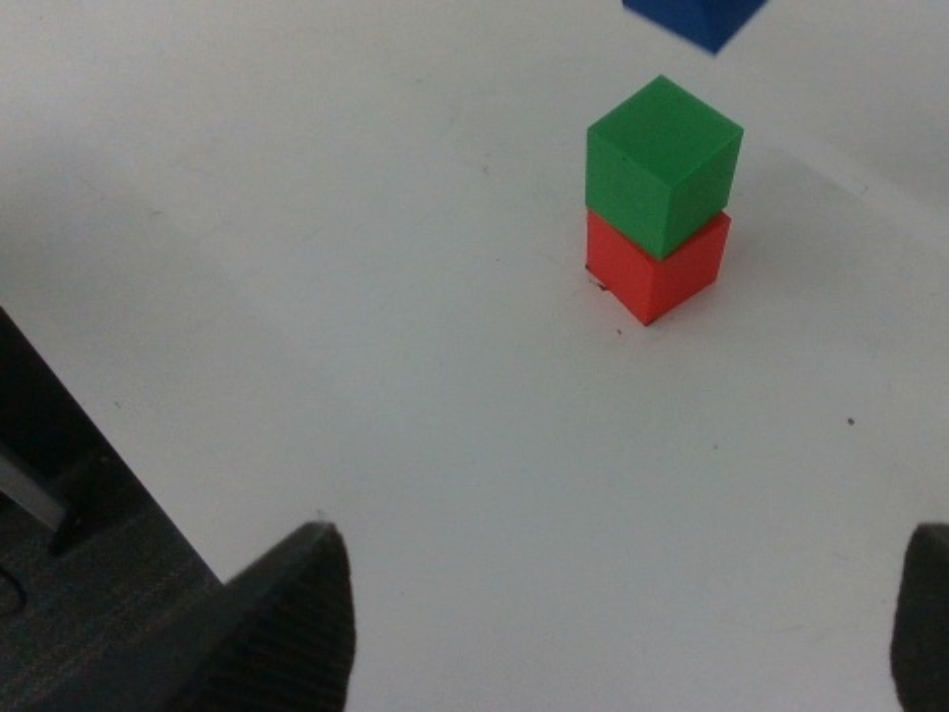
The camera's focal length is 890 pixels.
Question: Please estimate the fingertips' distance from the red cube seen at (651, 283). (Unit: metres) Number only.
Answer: 0.322

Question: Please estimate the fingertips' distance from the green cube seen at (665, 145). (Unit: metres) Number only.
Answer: 0.291

